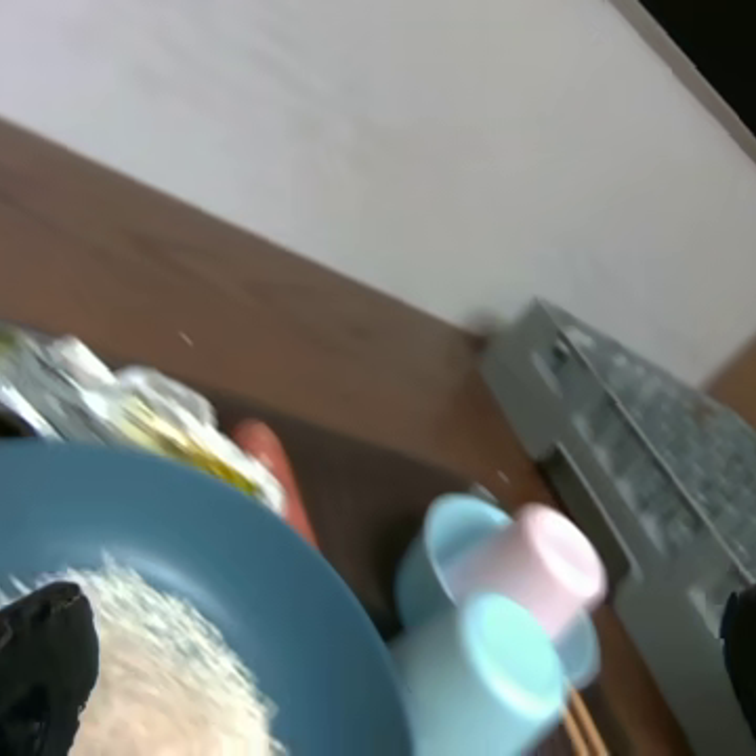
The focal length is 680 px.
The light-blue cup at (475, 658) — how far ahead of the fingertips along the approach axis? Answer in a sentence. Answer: Counting only the direction the gripper points, the light-blue cup at (475, 658) is ahead of the jaw tips by 11.2 cm.
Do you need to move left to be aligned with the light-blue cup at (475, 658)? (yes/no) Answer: No
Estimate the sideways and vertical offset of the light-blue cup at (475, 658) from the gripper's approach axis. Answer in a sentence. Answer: In the gripper's own frame, pointing the fingers straight at the light-blue cup at (475, 658) calls for a shift of 2.6 cm right and 13.3 cm down.
